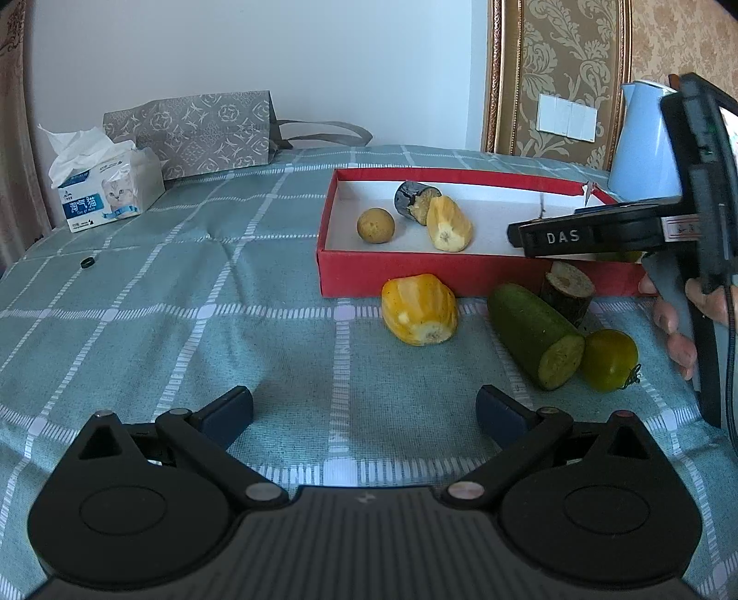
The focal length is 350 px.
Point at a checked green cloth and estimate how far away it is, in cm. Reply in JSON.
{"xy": [184, 323], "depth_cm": 19.8}
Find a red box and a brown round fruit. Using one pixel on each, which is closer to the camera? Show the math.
Red box: at (357, 275), depth ~ 20.7 cm
Brown round fruit: at (376, 225), depth ~ 25.7 cm
Depths: 20.7 < 25.7
Closer: red box
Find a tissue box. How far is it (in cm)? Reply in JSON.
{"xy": [103, 189], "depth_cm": 31.9}
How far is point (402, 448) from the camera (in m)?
0.136
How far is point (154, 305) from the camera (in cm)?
21.3
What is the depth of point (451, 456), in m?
0.133
